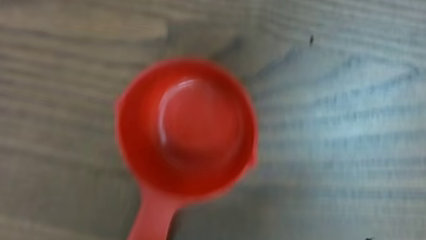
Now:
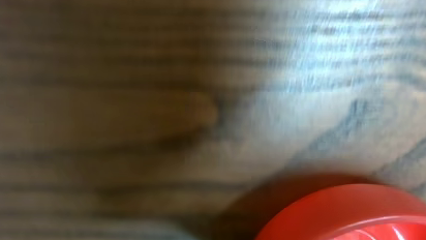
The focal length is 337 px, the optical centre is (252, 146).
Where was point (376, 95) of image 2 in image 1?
[245, 34]
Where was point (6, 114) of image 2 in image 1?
[69, 20]
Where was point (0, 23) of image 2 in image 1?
out of view
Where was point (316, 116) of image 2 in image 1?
[215, 41]
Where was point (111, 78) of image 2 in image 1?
[120, 9]
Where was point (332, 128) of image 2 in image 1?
[222, 49]
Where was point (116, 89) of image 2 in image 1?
[121, 15]
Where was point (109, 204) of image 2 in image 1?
[104, 74]
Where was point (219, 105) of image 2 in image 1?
[168, 29]
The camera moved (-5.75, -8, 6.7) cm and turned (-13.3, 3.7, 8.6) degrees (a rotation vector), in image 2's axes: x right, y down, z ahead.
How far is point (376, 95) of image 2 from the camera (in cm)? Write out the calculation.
In image 1: (245, 34)
Lens distortion: small
Corrected for the turn = (245, 34) rotated by (13.3, -3.7, -8.6) degrees = (196, -58)
Disparity in x = 196 - 376 = -180 px
Pixels from centre = 196 - 252 = -56 px
Depth = (focal length × move right - pixels from centre × move ahead) / disparity = (337 × (-5.75) - (-56) × 6.7) / (-180) = (-1937.75 - (-375.2)) / (-180) = -1562.55 / (-180) = 8.7 cm
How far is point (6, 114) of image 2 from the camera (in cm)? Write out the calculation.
In image 1: (69, 20)
Lens distortion: small
Corrected for the turn = (69, 20) rotated by (13.3, -3.7, -8.6) degrees = (-11, -50)
Disparity in y = -50 - 114 = -164 px
Pixels from centre = -50 - 146 = -196 px
Depth = (focal length × move down - pixels from centre × move ahead) / disparity = (337 × (-8) - (-196) × 6.7) / (-164) = (-2696 - (-1313.2)) / (-164) = -1382.8 / (-164) = 8.4 cm
